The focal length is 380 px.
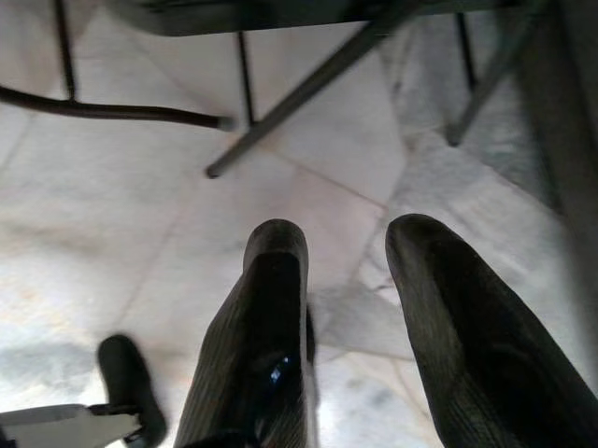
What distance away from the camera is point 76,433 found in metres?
0.465

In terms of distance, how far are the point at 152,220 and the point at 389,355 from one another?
1.536 ft

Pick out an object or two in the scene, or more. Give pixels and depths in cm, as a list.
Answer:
- pale marbled tile floor (122, 244): 65.6 cm

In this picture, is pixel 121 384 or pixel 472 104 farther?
pixel 121 384

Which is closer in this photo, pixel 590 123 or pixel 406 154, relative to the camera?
pixel 590 123

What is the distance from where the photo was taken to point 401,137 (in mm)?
665

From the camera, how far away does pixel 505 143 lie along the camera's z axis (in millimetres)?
661

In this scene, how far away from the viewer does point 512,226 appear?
653 millimetres

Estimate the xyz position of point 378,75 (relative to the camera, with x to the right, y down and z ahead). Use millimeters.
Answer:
(141, -264, 673)

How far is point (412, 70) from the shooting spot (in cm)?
67.2

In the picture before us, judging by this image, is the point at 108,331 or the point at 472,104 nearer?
the point at 472,104

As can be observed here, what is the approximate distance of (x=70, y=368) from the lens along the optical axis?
2.106ft

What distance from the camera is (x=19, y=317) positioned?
650 millimetres

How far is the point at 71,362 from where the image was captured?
0.643 m

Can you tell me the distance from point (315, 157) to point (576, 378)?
0.607 meters

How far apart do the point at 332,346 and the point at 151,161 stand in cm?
45.2

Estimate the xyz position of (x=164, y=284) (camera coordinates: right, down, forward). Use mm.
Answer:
(-233, 107, 649)

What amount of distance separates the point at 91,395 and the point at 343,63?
26.17 inches
